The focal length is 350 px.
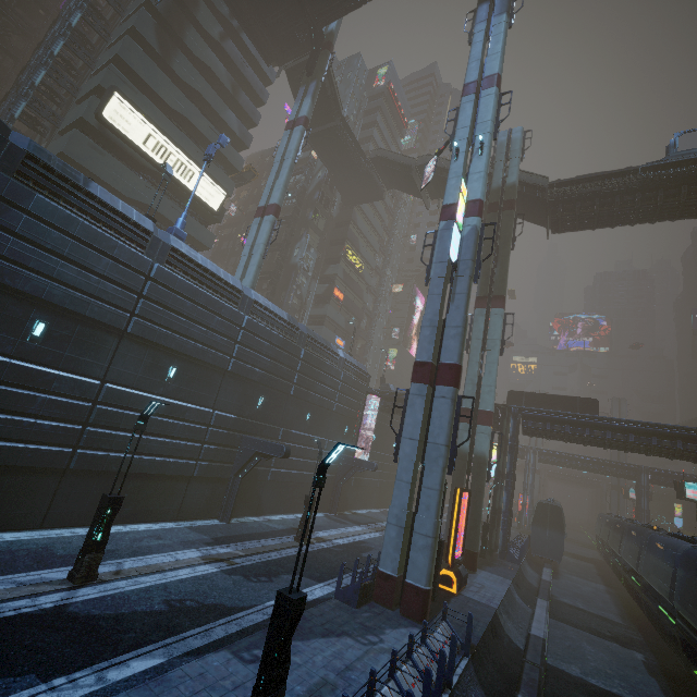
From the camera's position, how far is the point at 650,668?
54.4 ft

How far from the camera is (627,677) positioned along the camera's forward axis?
1507 centimetres

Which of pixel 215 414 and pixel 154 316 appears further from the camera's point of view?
pixel 215 414

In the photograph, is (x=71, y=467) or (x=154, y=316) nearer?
(x=71, y=467)

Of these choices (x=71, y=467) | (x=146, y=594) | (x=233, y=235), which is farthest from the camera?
(x=233, y=235)

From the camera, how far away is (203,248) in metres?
32.7

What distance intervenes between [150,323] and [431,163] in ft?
106

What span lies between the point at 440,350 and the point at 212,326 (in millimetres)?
12392

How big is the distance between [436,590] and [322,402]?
15824 mm

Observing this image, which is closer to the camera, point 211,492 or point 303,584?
point 303,584

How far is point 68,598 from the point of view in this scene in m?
9.62

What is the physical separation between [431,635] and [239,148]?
41.2m

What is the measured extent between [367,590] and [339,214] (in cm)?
4687

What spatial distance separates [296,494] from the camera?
26.8m

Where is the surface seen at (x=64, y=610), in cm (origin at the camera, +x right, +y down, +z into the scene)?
(-740, 683, 909)

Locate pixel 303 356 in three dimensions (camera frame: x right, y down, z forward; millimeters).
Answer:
(-3416, 617, 26344)

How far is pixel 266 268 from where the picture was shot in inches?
1757

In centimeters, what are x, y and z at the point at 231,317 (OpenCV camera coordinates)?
(-690, -183, 2055)

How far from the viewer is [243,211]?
50.9 m

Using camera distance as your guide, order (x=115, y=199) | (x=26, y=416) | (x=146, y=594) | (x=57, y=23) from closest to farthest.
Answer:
(x=146, y=594) → (x=26, y=416) → (x=115, y=199) → (x=57, y=23)

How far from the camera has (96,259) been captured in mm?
14562

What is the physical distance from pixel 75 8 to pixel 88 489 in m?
35.1

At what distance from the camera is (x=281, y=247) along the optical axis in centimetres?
4206
